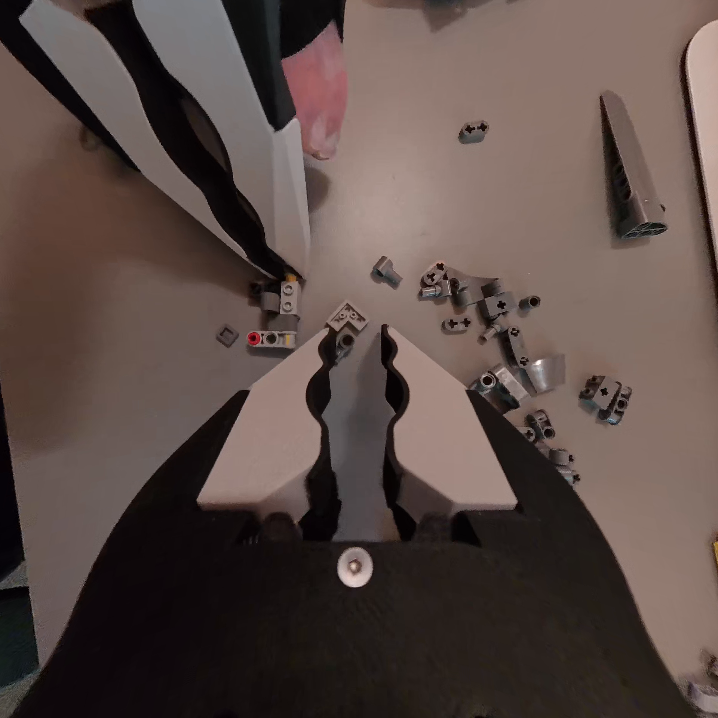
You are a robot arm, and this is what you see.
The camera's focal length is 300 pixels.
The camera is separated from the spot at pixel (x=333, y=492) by 15.4 centimetres.
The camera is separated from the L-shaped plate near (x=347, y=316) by 15.7 centimetres.
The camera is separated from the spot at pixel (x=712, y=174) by 17.8 centimetres.
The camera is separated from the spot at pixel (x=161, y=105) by 9.8 centimetres.
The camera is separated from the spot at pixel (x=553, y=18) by 17.4 centimetres.
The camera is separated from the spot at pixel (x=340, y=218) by 15.9 centimetres.
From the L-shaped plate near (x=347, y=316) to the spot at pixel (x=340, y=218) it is 5.2 centimetres.
